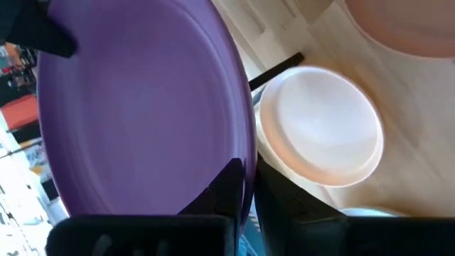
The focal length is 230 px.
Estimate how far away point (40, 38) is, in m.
0.155
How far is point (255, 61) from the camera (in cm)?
37.5
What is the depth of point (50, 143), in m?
0.183
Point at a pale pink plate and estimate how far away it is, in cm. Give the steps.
Location: (320, 135)
Edge pixels: (265, 88), (377, 164)
Size in the image = sqrt((377 - 265)**2 + (164 - 88)**2) = 135 px
Physical size ~ 18.3 cm
Distance = focal length * physical size / size in the image = 230 * 18.3 / 135 = 31.2 cm
